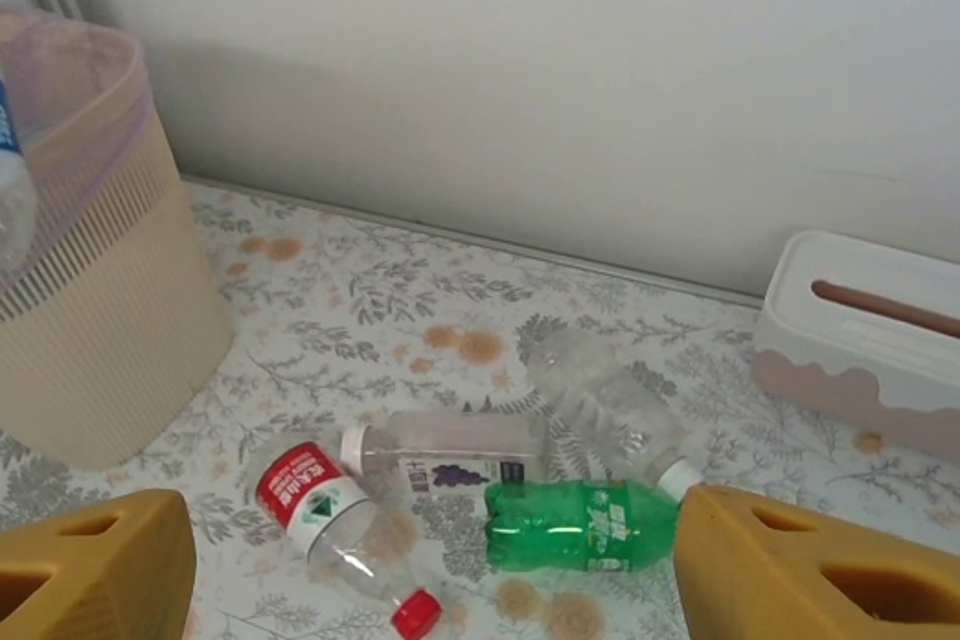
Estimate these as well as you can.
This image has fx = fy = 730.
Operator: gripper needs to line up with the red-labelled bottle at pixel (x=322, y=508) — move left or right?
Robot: Left.
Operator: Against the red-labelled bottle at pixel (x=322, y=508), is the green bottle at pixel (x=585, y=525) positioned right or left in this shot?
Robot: Right.
